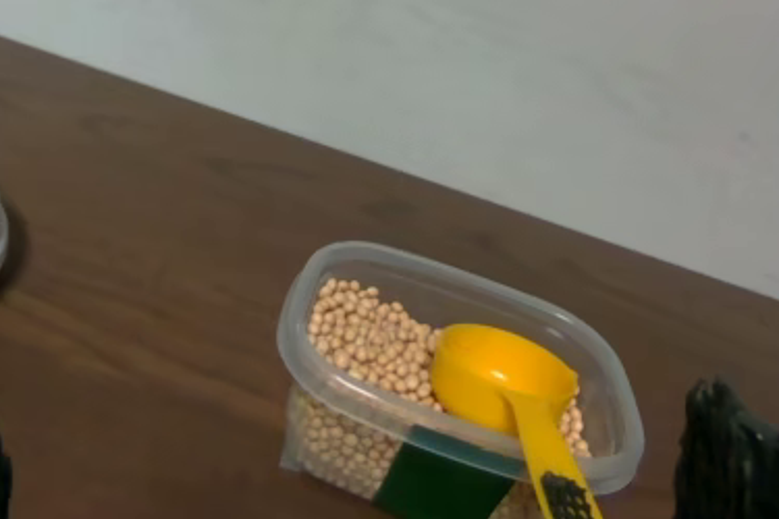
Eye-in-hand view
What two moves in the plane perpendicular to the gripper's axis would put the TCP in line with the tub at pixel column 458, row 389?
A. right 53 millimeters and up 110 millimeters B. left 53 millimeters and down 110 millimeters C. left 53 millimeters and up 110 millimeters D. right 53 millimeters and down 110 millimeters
D.
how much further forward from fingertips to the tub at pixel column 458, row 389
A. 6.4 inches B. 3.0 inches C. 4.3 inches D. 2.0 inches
A.
